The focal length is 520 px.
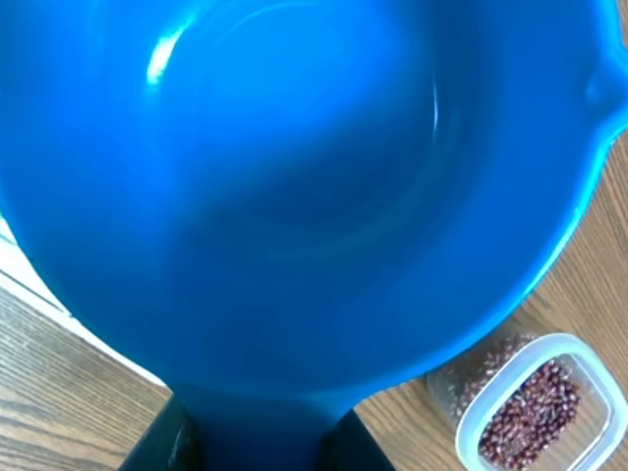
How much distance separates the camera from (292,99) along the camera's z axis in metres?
0.11

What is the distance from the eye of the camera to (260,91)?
0.11m

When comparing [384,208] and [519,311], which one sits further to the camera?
[519,311]

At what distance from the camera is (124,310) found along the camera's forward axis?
0.08 metres

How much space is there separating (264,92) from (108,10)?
3.5cm

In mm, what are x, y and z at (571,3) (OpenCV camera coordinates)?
(34, -31, 71)

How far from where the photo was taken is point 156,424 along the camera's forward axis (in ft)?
0.24

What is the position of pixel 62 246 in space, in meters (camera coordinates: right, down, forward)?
(-0.041, 0.002, 0.080)

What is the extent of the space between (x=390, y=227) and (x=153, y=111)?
0.183 ft

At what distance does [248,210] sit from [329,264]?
0.071 feet

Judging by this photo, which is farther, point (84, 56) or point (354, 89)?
point (354, 89)

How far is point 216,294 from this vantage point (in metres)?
0.10

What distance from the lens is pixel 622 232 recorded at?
46.3 cm

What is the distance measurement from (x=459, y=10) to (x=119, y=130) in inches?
2.68

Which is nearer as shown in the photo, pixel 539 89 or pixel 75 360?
pixel 539 89

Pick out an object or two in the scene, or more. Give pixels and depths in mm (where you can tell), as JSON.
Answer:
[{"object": "clear plastic tub", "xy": [539, 409]}, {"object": "blue bowl", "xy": [284, 149], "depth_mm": 114}]

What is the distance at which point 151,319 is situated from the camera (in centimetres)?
8.6

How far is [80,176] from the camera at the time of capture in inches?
3.47
